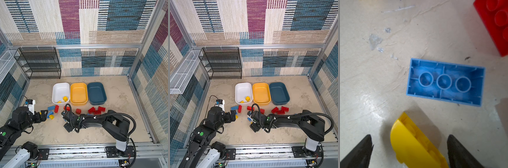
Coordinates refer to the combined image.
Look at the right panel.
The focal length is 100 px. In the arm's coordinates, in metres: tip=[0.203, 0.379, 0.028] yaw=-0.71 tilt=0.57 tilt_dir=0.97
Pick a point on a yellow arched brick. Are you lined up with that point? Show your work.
Yellow arched brick: pixel (415, 149)
Where the gripper would land: (410, 143)
Gap right in the picture ≈ 0.005 m
Gap up in the picture ≈ 0.002 m
Picture right, in the arm's axes = (cos(yaw), sin(yaw)) = (cos(-0.71), sin(-0.71)) = (0.758, -0.652)
Picture up, in the arm's axes = (-sin(yaw), cos(yaw)) = (0.652, 0.758)
Move = gap right × picture right + gap up × picture up = 0.005 × (0.758, -0.652) + 0.002 × (0.652, 0.758) = (0.005, -0.002) m
New position = tip + move = (0.203, 0.379) + (0.005, -0.002) = (0.208, 0.377) m
Length of the move = √(0.005² + (-0.002)²) = 0.005 m
Lined up (within 0.02 m)? 0.005 < 0.02, so yes
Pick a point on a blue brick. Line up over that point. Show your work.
Blue brick: pixel (446, 82)
Where the gripper would land: (410, 143)
Gap right in the picture ≈ 0.034 m
Gap up in the picture ≈ 0.056 m
Picture right, in the arm's axes = (cos(yaw), sin(yaw)) = (cos(-0.71), sin(-0.71)) = (0.758, -0.652)
Picture up, in the arm's axes = (-sin(yaw), cos(yaw)) = (0.652, 0.758)
Move = gap right × picture right + gap up × picture up = 0.034 × (0.758, -0.652) + 0.056 × (0.652, 0.758) = (0.062, 0.020) m
New position = tip + move = (0.203, 0.379) + (0.062, 0.020) = (0.265, 0.399) m
Length of the move = √(0.062² + 0.020²) = 0.065 m
Already lined up (within 0.02 m)? 0.065 ≥ 0.02, so no
